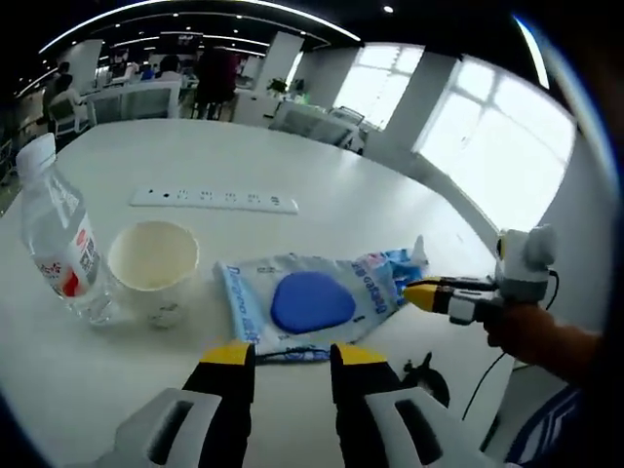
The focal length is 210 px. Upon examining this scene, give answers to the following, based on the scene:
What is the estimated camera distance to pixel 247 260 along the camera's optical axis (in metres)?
0.201

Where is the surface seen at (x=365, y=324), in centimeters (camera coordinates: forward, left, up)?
(21.4, -6.9, -8.7)

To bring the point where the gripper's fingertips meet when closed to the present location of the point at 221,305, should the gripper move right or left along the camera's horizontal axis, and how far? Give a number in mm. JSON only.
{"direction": "left", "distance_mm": 70}

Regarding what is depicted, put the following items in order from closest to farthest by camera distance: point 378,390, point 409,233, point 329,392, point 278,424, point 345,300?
point 378,390 < point 278,424 < point 329,392 < point 345,300 < point 409,233

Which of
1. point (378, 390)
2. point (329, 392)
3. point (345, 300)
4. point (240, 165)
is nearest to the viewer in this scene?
point (378, 390)

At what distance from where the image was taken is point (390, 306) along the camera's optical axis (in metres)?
0.241

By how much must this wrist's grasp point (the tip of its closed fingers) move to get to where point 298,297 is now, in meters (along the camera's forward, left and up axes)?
(0.070, 0.002, 0.002)

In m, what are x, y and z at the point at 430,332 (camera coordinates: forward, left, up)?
(0.267, -0.204, -0.138)

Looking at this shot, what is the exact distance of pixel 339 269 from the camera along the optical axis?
0.754 ft

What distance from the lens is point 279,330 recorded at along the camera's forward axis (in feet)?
0.588

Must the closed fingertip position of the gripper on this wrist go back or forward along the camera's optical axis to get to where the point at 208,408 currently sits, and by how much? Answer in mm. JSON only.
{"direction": "back", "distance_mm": 73}

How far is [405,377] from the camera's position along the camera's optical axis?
0.205 m

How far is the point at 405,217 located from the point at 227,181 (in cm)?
34.6

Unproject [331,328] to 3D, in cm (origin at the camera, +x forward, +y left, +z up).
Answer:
(19.4, -2.7, -8.1)

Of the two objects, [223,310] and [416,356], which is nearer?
[223,310]

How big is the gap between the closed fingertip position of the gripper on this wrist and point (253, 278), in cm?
8.7

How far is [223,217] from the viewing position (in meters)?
0.211

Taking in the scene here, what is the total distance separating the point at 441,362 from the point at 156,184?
0.483m

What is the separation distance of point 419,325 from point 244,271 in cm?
26.3

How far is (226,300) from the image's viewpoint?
6.81 inches

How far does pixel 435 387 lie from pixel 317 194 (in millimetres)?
353

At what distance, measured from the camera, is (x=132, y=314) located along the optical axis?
0.408 ft

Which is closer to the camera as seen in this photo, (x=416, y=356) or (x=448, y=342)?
(x=416, y=356)

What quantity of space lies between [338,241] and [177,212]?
199 millimetres

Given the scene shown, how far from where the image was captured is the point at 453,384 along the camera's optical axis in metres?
0.236

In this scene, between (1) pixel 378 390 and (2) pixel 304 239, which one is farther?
(2) pixel 304 239

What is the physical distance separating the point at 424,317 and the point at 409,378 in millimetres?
109
